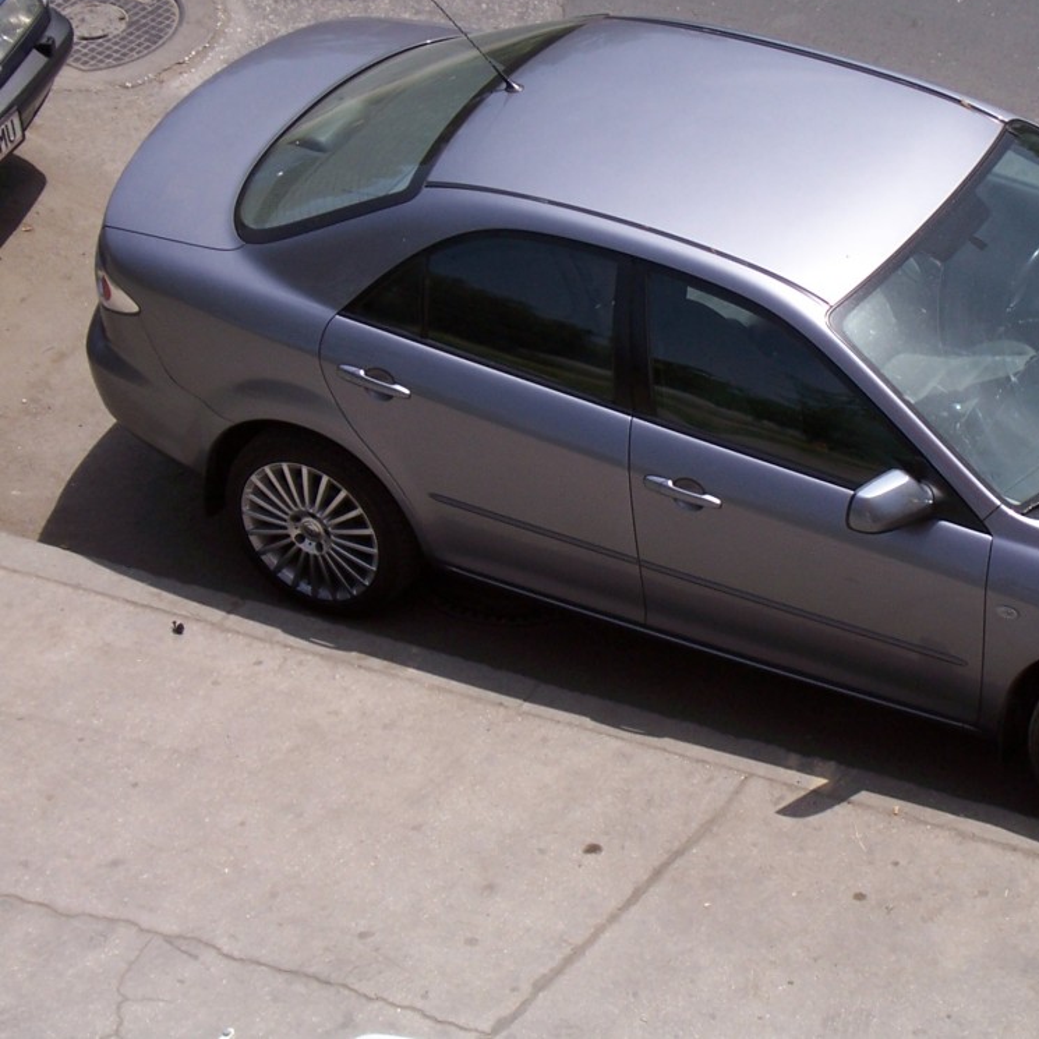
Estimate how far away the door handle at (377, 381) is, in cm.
2024.1
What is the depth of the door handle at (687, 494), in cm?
1986.4
